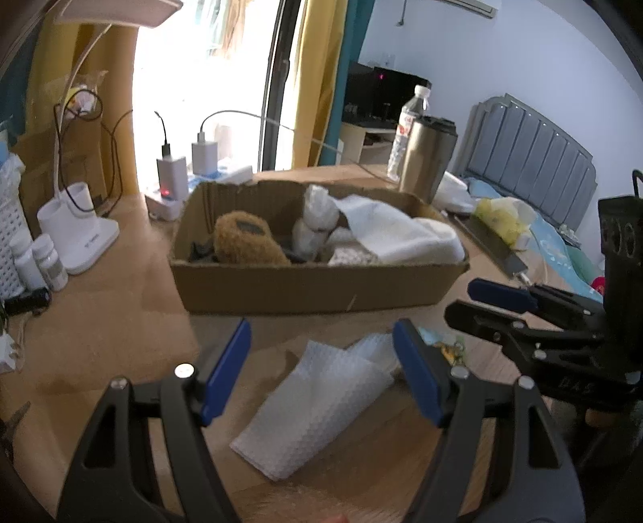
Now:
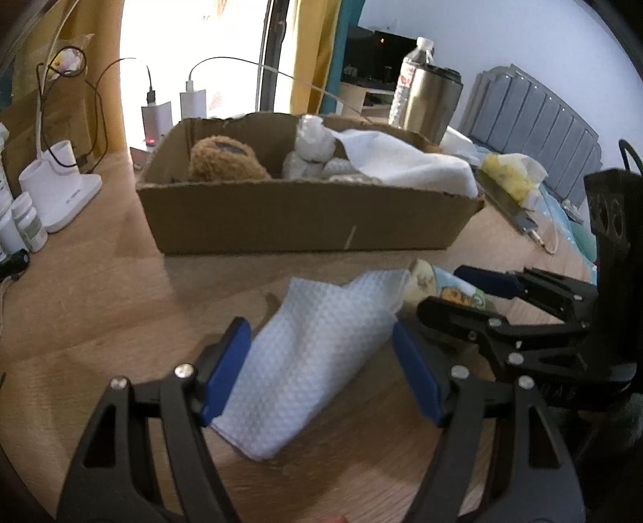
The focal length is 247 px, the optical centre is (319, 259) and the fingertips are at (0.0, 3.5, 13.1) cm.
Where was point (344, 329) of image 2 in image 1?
[349, 385]
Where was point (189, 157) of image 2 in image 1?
[210, 229]
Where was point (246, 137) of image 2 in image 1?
[259, 203]
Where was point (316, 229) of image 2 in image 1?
[323, 298]
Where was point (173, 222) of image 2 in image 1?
[202, 291]
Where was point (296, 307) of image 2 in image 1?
[312, 365]
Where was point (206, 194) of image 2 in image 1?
[232, 274]
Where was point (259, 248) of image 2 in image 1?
[274, 311]
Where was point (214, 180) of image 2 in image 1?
[240, 262]
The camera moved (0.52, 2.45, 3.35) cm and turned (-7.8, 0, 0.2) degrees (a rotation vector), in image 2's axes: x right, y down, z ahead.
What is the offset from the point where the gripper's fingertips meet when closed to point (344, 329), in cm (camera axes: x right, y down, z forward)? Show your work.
Same point in image 1: (349, 385)
Lens distortion: too large to triangulate
Depth ≈ 11.8 cm
Right of the camera = (x - centre x) × depth / focal length = (344 - 319) × 11.8 / 247 = 1.2 cm
Down from the camera = (y - centre y) × depth / focal length = (329 - 259) × 11.8 / 247 = 3.3 cm
Offset = (right, down, depth) - fingertips = (1.2, 3.3, 11.8) - (0.0, 3.5, 13.1) = (1.2, -0.2, -1.3) cm
Between the fingers? yes
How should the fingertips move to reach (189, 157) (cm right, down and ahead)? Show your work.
Same point in image 1: (210, 229)
Lens distortion: too large to triangulate
Depth ≈ 20.9 cm
Right of the camera ≈ -13.2 cm
Down from the camera ≈ -10.4 cm
Offset = (right, down, depth) - fingertips = (-13.2, -10.4, 20.9) - (0.0, 3.5, 13.1) = (-13.2, -13.9, 7.8) cm
Between the fingers? no
